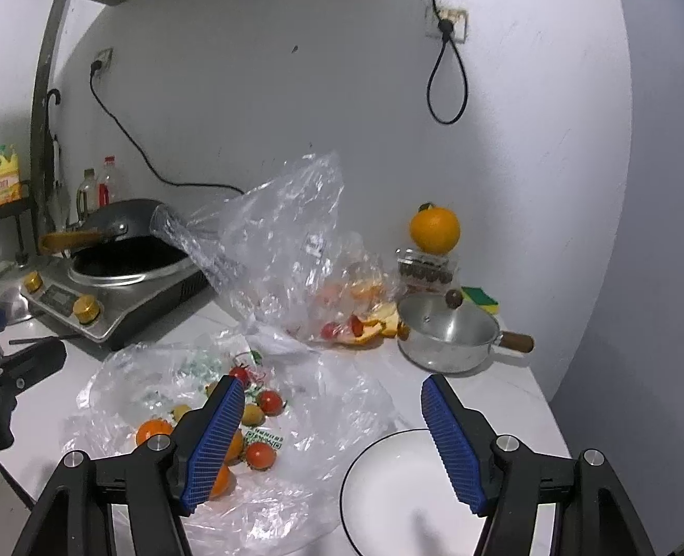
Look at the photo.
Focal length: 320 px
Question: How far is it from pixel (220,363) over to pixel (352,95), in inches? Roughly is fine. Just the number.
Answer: 23

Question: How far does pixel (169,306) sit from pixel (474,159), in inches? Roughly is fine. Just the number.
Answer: 27

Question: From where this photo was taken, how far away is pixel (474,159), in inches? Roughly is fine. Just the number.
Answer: 25

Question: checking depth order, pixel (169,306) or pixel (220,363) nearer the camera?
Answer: pixel (220,363)

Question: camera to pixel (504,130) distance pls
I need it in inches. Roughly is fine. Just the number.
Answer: 23

